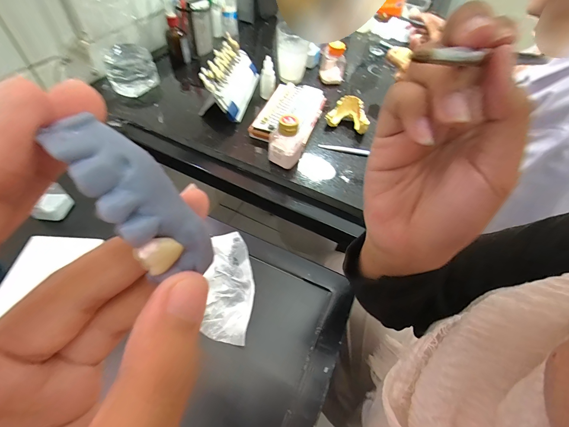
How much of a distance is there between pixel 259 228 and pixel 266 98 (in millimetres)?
316

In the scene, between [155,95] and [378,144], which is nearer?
[378,144]

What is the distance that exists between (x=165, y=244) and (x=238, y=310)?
315mm

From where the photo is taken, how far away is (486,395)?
0.517ft

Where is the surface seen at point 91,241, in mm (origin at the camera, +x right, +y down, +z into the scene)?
(-259, 38, 370)

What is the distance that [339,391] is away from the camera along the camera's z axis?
0.490m

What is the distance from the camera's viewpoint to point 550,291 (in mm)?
140

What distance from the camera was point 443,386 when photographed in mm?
158

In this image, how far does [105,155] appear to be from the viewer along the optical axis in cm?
6.2

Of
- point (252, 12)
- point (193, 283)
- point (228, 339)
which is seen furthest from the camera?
point (252, 12)

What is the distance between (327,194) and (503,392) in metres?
0.286

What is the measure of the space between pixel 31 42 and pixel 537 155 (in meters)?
0.769

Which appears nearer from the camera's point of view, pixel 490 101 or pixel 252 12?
pixel 490 101

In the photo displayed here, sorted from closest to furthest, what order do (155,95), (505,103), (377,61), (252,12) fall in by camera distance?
(505,103) < (155,95) < (377,61) < (252,12)

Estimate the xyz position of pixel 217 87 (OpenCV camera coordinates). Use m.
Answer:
(-0.110, -0.205, 0.451)

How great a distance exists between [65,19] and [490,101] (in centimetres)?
52.6

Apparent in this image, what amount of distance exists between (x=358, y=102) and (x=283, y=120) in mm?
181

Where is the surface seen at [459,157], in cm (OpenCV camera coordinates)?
(8.5, -2.7, 13.4)

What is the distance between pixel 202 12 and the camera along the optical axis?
578mm

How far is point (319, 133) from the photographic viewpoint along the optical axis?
485 mm

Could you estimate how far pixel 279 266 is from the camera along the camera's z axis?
1.337 feet

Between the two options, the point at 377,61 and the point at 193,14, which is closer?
the point at 193,14

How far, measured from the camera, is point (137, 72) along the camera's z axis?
507 millimetres
